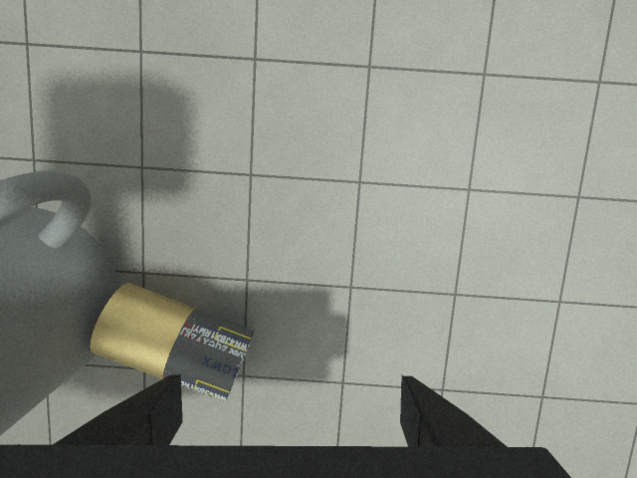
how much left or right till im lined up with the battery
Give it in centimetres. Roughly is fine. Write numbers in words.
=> left by five centimetres
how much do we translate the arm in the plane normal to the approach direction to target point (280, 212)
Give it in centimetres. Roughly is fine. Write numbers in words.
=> left by one centimetre / up by six centimetres
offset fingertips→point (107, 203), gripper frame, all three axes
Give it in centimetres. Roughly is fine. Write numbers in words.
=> left by nine centimetres / up by six centimetres / forward by six centimetres
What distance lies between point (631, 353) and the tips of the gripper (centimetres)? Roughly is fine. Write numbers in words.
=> seventeen centimetres
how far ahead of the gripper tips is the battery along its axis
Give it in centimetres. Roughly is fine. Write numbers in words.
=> three centimetres
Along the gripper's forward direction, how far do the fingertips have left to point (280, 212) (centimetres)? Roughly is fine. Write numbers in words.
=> six centimetres
